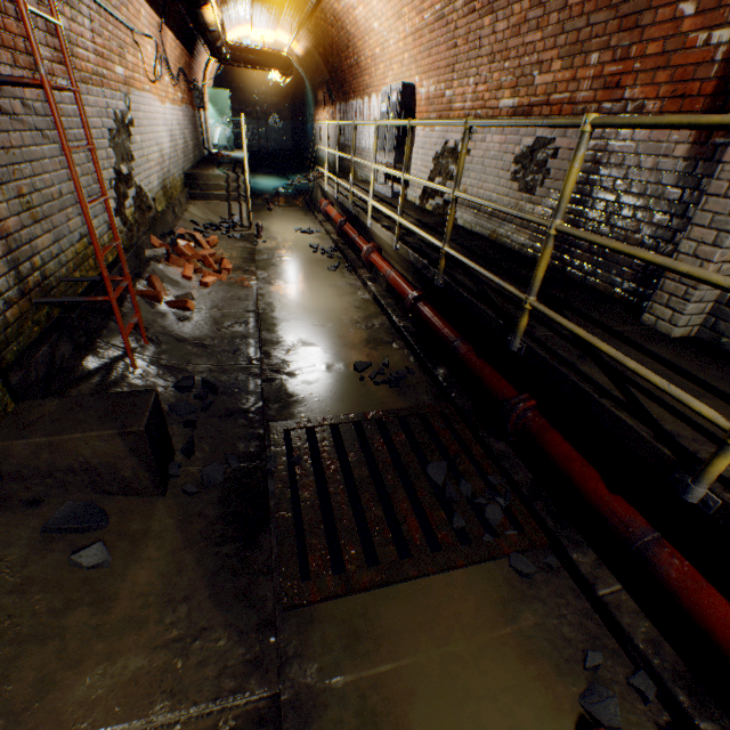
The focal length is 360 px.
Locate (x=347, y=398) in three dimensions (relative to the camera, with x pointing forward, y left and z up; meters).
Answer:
(3.38, 0.16, -0.31)

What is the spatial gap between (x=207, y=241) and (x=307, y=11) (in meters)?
6.39

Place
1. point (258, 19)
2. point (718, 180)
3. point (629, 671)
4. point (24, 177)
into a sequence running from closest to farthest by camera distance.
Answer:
point (629, 671), point (718, 180), point (24, 177), point (258, 19)

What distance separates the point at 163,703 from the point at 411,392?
2656 mm

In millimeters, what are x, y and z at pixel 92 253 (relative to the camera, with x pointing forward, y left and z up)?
(3496, 2606, 1065)

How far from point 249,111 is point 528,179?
21.6m

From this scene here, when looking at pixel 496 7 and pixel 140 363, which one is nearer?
pixel 140 363

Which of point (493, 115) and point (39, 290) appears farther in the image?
point (493, 115)

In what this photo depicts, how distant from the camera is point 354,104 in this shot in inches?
415

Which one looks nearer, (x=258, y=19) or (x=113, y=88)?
(x=113, y=88)

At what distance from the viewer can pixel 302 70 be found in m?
15.5

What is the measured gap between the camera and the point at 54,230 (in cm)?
285

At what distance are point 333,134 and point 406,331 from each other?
12.5 m

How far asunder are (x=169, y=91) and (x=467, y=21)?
237 inches

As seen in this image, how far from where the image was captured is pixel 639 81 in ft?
9.52

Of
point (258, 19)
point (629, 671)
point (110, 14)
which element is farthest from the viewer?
point (258, 19)

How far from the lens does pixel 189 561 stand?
1.88 meters

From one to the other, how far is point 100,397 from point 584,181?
14.2ft

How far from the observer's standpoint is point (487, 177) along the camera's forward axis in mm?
4922

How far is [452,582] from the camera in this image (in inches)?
80.4

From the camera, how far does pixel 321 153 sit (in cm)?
1639

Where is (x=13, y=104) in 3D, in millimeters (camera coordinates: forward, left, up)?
(2449, 2361, 1749)

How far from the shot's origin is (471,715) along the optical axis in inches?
61.9
